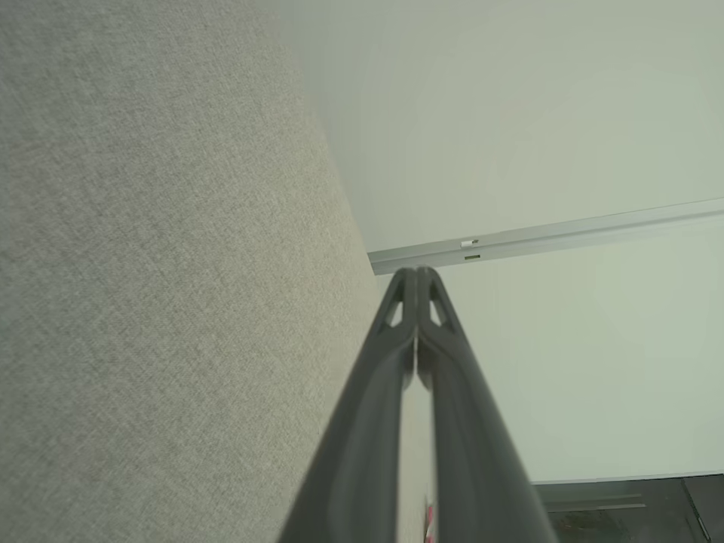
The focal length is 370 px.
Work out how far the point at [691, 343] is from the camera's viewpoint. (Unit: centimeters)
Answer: 71.3 centimeters from the camera.
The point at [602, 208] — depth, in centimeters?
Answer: The point at [602, 208] sits about 59.4 centimeters away.
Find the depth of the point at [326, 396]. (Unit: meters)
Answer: The point at [326, 396] sits about 0.305 meters away.
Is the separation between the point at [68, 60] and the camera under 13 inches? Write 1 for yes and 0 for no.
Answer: 1
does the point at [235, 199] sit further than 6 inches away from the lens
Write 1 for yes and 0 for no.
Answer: 1
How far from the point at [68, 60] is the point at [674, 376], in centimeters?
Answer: Around 109.1 centimeters.
